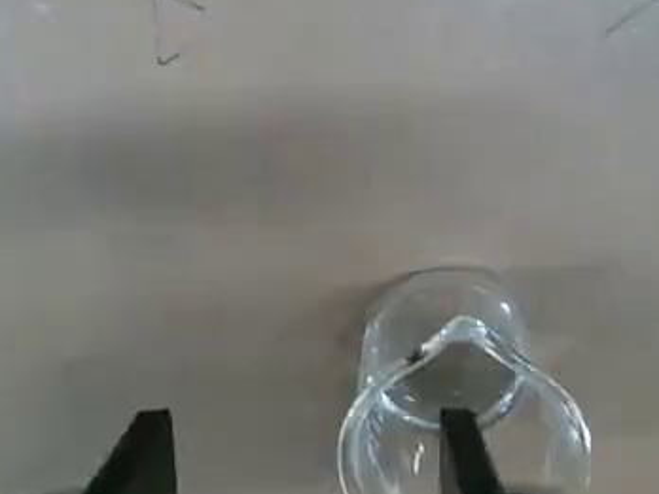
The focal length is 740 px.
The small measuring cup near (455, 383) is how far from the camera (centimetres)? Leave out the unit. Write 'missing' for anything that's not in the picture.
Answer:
20.4
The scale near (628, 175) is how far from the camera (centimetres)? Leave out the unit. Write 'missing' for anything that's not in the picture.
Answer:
missing
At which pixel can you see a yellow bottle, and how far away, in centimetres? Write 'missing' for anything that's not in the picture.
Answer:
missing
